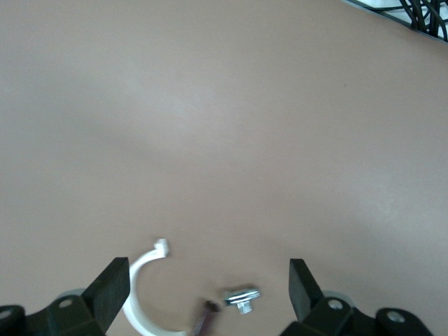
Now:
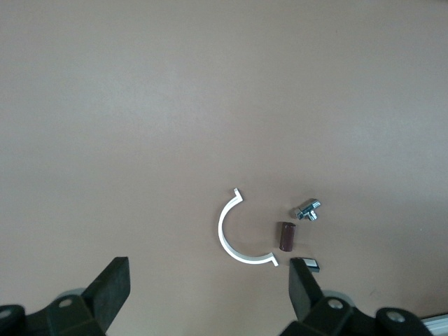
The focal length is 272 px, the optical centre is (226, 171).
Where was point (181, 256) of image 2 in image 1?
hidden
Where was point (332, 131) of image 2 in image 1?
[303, 210]
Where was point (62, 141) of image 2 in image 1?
out of view
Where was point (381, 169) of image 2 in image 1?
[352, 279]
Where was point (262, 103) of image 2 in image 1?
[225, 146]
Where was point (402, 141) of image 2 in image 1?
[391, 252]
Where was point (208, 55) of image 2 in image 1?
[179, 69]
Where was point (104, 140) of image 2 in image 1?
[35, 131]
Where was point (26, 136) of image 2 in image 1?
out of view
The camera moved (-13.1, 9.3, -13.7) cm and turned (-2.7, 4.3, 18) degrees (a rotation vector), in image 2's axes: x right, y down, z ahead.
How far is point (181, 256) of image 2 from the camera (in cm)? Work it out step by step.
Same point in image 1: hidden, so can't triangulate
Depth by eye ≈ 64.6 cm
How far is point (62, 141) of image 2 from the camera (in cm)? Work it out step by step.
Same point in image 1: out of view, so can't triangulate
Depth by eye ≈ 62.1 cm
